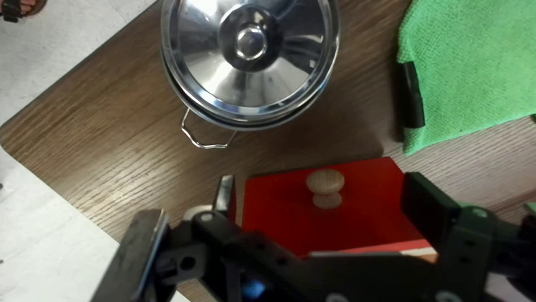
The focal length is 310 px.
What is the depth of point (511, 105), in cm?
20.7
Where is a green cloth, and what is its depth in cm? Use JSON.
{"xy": [473, 75], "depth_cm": 19.8}
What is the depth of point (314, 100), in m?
0.216
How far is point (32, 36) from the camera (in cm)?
94.2
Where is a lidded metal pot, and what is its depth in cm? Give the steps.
Position in the image: (251, 80)
Endpoints: (166, 74), (331, 74)
Apparent size = 331 - 166 = 165 px
Real size ≈ 10.8 cm
Depth = focal length · real size / apparent size = 310 · 10.8 / 165 = 20.3 cm
